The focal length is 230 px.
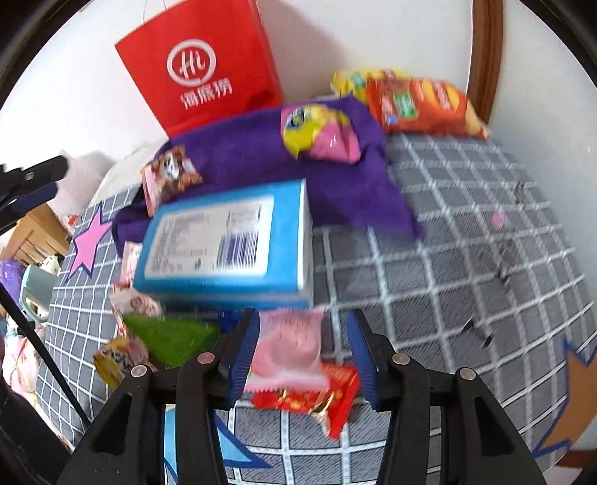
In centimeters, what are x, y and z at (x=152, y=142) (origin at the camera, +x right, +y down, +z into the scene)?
(-36.8, -25.7, 46.4)

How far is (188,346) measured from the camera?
0.156 meters

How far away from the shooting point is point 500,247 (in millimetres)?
169

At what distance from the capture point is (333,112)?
260mm

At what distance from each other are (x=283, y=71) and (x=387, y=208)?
38.8 cm

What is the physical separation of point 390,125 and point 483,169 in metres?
0.145

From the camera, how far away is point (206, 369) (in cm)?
6.6

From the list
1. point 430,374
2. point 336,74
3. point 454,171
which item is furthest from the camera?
point 336,74

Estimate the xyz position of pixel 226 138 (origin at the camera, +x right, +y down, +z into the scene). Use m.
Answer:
(-0.116, -0.169, 0.337)

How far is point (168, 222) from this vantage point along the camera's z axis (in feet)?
0.615

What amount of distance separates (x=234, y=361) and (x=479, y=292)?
0.198 meters

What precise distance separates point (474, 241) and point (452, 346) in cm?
10.5

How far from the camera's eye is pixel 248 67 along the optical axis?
10.89 inches

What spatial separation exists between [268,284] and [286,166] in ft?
0.594

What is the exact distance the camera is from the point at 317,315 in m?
0.171

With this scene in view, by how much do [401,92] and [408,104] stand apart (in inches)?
0.82

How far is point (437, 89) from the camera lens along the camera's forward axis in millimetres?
249

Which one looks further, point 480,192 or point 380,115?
point 380,115

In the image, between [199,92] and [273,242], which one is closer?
[273,242]

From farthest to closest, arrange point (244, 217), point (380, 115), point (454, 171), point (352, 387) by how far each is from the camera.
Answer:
1. point (380, 115)
2. point (454, 171)
3. point (244, 217)
4. point (352, 387)

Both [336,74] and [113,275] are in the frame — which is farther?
[336,74]

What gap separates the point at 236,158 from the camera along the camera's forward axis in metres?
0.313

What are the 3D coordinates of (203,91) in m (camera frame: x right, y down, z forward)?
(-0.157, -0.251, 0.301)
